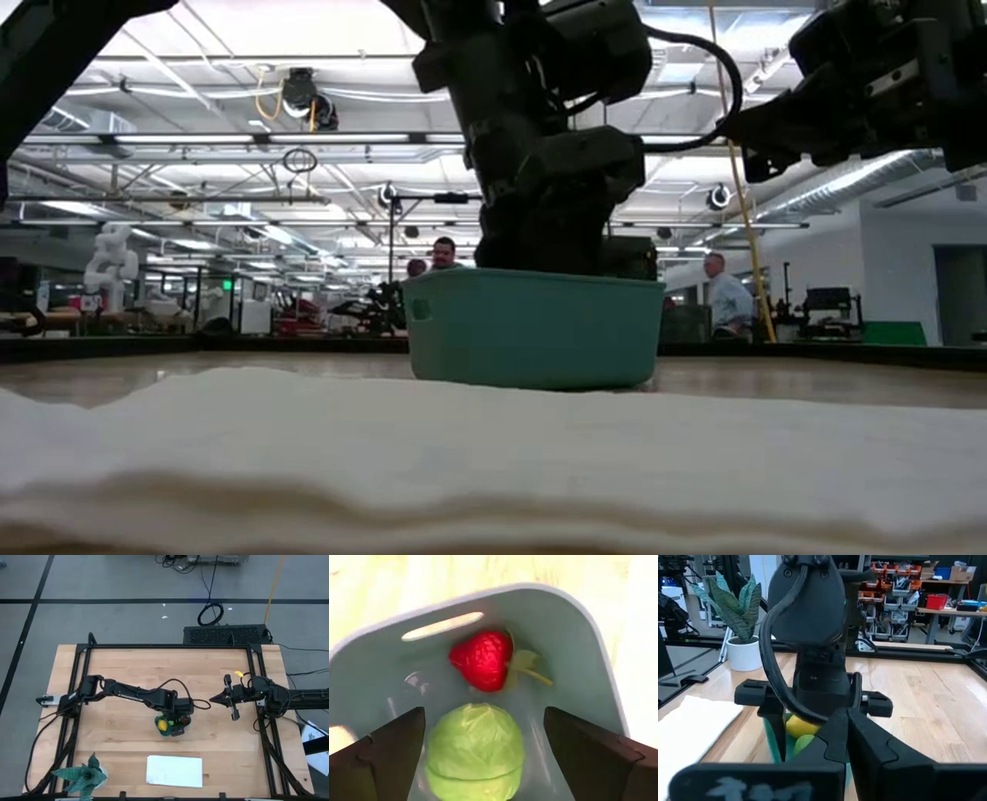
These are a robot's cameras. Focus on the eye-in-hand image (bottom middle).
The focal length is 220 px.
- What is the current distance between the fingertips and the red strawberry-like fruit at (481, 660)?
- 2.9 cm
